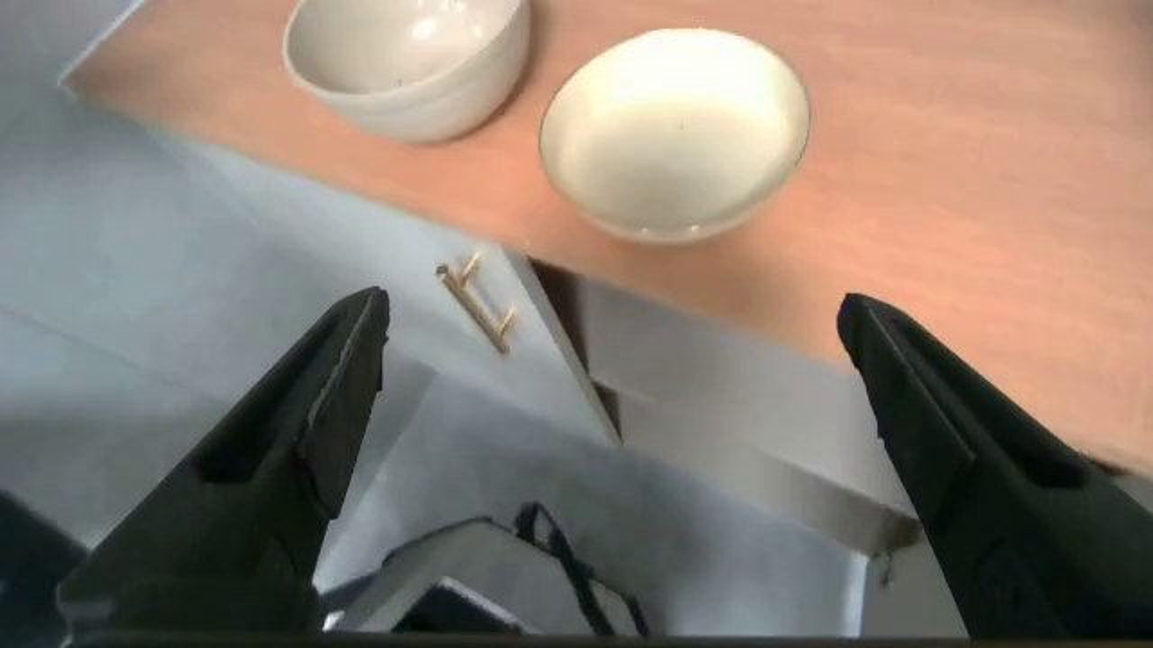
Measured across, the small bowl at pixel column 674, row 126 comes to 0.140 m.
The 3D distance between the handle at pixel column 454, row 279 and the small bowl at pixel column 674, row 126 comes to 0.195 m.
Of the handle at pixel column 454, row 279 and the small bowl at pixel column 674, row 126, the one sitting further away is the handle.
